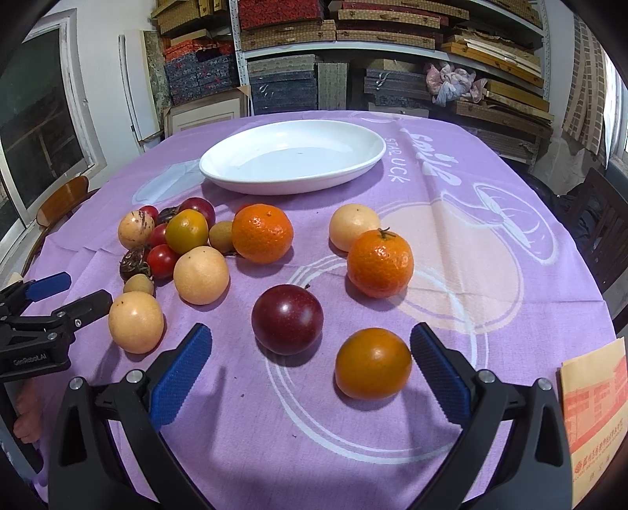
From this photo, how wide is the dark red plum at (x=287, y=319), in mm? 40 millimetres.
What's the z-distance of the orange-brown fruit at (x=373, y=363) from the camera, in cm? 10.1 centimetres.
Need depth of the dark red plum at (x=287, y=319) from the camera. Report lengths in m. 0.121 metres.
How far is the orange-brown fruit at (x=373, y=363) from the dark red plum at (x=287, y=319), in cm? 4.8 centimetres.
